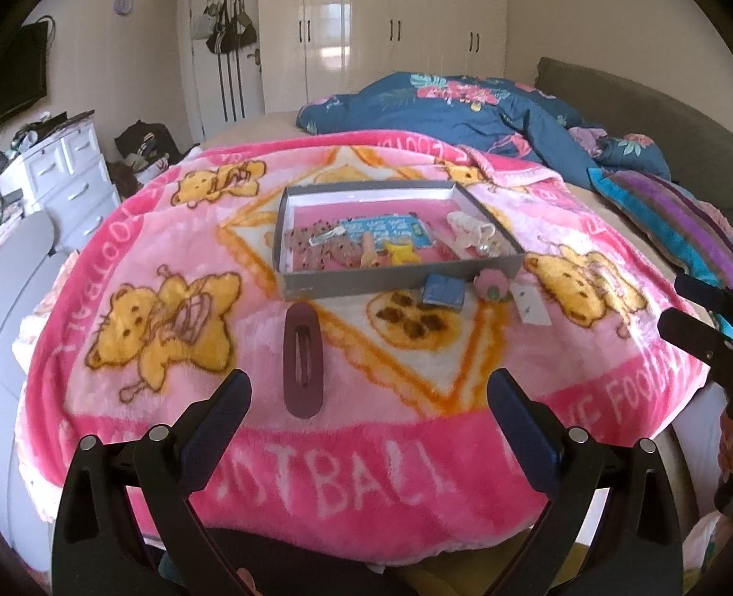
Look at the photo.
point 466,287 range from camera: 332 mm
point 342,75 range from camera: 2061 mm
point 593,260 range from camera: 382 mm
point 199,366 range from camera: 228 mm
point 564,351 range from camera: 254 mm
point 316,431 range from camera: 203 mm
